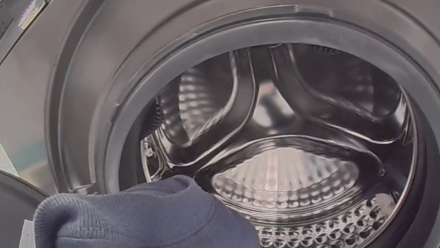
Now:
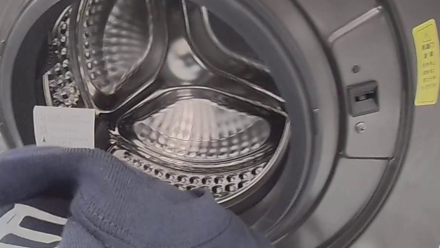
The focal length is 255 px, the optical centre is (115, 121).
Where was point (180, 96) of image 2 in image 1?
[267, 146]
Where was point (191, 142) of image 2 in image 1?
[279, 192]
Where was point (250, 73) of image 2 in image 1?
[342, 117]
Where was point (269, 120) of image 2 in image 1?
[357, 162]
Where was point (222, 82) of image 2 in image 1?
[310, 128]
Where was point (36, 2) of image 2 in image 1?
[171, 58]
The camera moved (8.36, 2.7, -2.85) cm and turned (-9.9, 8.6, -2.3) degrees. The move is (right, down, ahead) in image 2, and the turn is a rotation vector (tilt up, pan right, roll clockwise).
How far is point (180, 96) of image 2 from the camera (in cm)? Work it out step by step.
In image 1: (267, 146)
Lens distortion: too large to triangulate
Depth by eye ≈ 50.0 cm
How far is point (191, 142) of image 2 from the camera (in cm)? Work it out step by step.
In image 1: (279, 192)
Lens distortion: too large to triangulate
Depth by eye ≈ 52.7 cm
